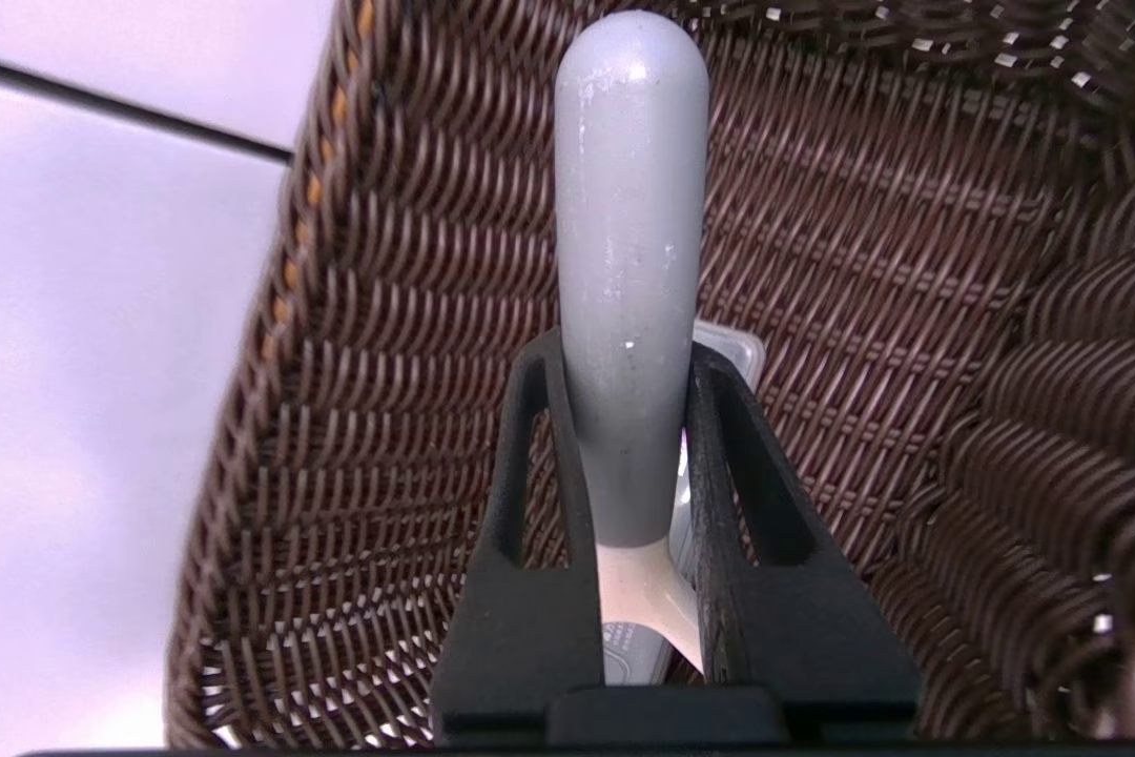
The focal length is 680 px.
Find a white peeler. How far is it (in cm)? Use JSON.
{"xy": [630, 211], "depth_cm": 9.8}
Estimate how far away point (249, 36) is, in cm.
14.8
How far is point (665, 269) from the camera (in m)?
0.102
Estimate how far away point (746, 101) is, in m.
0.208
